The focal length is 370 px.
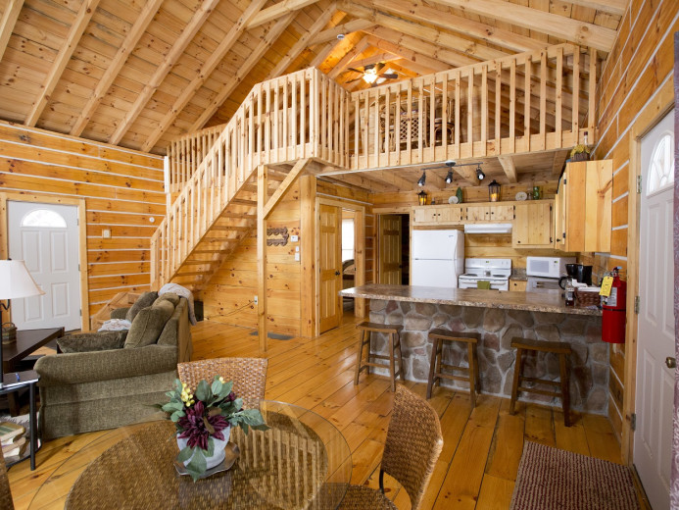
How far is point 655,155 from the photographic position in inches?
74.5

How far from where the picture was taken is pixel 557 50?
11.6 ft

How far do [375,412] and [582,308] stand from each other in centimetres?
176

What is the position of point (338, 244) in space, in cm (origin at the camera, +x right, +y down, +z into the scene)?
(-2, -17, 624)

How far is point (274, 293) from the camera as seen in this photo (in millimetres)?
5794

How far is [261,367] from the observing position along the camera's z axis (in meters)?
2.07

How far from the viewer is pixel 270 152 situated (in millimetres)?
4553

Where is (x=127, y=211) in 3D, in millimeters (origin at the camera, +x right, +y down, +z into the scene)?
(-3415, -702, 5960)

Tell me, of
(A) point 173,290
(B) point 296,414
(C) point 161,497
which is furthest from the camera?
(A) point 173,290

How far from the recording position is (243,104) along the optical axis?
466cm

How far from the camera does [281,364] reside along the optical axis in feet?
13.9

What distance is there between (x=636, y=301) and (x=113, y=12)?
18.4ft

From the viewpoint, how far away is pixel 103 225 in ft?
18.5

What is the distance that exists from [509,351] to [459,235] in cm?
305

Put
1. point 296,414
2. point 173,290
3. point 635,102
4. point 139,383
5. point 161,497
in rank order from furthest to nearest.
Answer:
point 173,290 → point 139,383 → point 635,102 → point 296,414 → point 161,497

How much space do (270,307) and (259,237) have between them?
1.49 m

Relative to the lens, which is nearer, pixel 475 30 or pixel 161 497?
pixel 161 497

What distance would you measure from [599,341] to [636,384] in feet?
3.04

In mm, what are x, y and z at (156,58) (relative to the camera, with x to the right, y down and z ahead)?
(-2403, -2574, 4847)

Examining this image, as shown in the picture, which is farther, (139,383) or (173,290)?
(173,290)

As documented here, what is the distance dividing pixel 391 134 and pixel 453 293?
2.45m

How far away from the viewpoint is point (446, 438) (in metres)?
2.65

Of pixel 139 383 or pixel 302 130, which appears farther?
pixel 302 130
